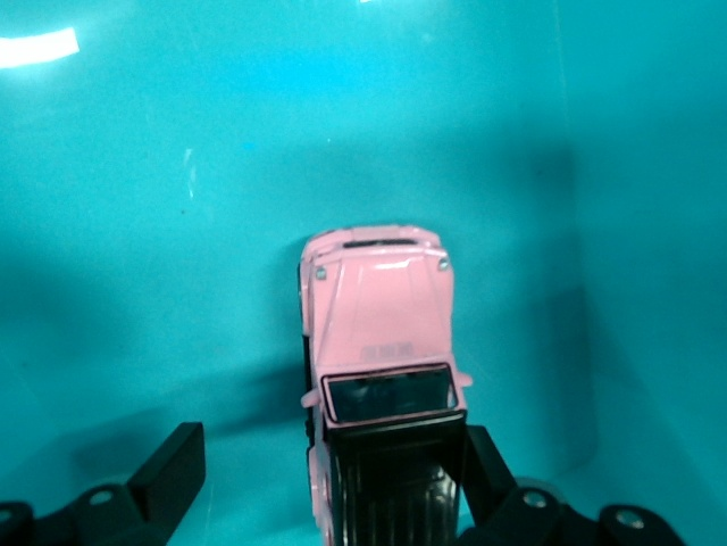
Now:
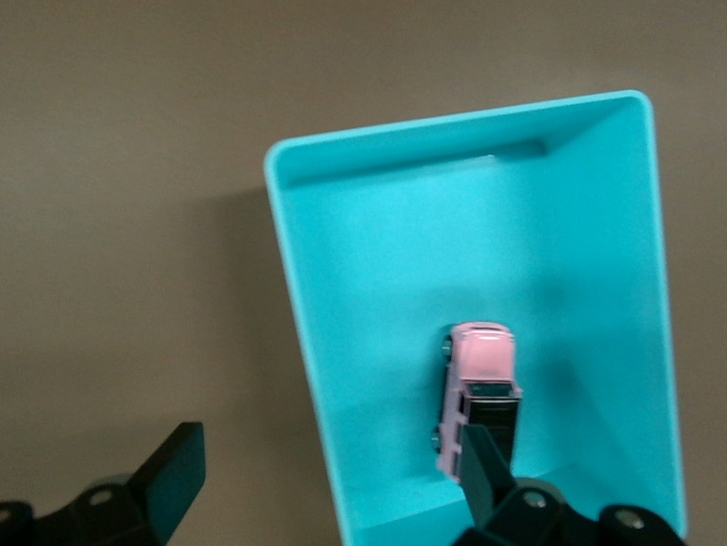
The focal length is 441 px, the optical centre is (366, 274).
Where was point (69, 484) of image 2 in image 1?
out of view
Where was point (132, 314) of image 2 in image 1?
out of view
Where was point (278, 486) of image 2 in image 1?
out of view
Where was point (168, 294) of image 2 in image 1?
out of view
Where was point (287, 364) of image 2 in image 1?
out of view
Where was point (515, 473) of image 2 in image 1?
on the gripper
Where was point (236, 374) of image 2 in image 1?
out of view
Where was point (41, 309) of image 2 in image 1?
out of view
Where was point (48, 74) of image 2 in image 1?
out of view
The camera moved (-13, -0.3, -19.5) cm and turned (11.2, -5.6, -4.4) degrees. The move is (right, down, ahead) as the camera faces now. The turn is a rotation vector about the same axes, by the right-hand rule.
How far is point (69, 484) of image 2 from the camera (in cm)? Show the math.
Match in image 1: out of view, so can't triangulate
Estimated depth: about 30.9 cm
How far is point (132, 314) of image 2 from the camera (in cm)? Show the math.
Match in image 1: out of view, so can't triangulate
Estimated depth: about 30.6 cm
